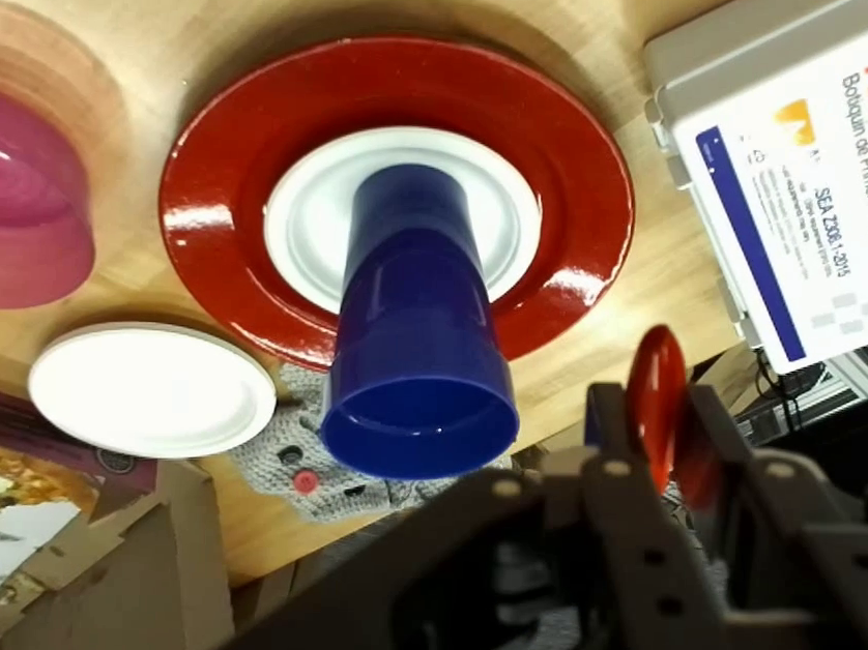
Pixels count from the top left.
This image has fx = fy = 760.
width (the tall blue plastic tumbler): 7.3 centimeters
true length of the tall blue plastic tumbler: 15.8 centimeters
the small white plate @ (144,387) vs the tall blue plastic tumbler closest: the tall blue plastic tumbler
direct distance the tall blue plastic tumbler @ (421,420)–the small white plate @ (144,387): 24.7 centimeters
